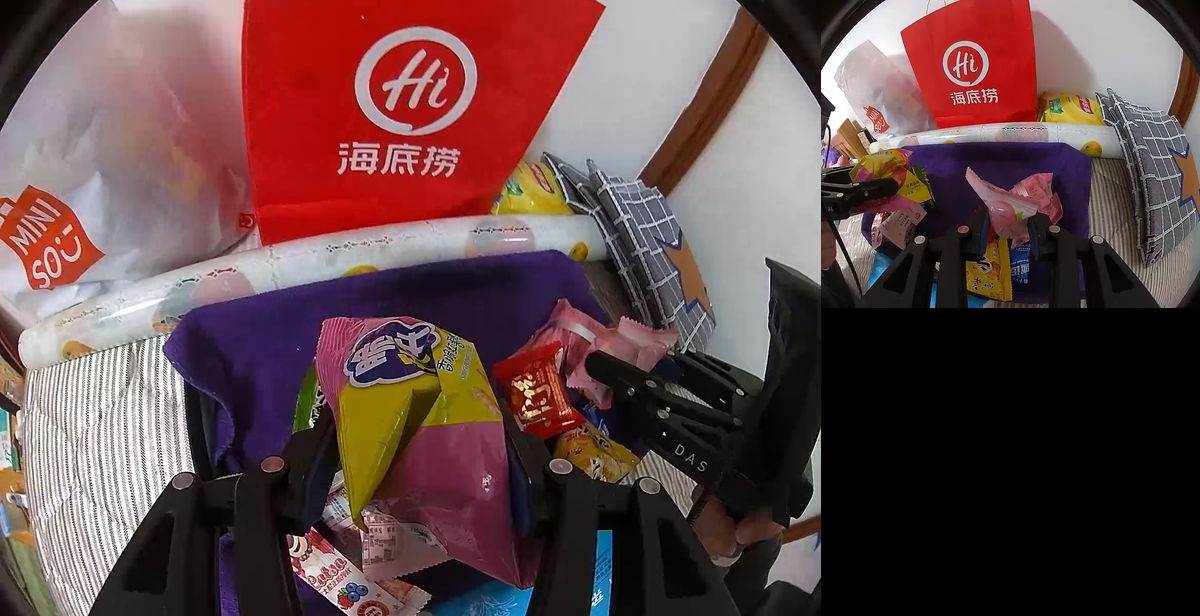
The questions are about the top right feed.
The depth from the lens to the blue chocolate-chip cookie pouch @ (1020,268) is 0.123 meters.
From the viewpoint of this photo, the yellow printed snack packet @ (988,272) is 0.104 meters away.
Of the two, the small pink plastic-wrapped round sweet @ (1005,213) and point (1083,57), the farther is point (1083,57).
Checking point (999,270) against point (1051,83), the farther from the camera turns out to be point (1051,83).
